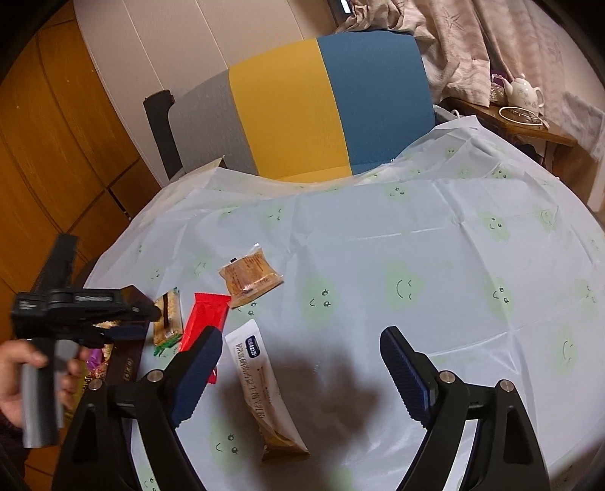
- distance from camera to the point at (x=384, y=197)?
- 35.3 cm
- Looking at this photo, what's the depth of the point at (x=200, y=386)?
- 7.3 cm
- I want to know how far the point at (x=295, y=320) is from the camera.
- 25.7 cm
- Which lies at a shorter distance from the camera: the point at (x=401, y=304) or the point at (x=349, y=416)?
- the point at (x=349, y=416)
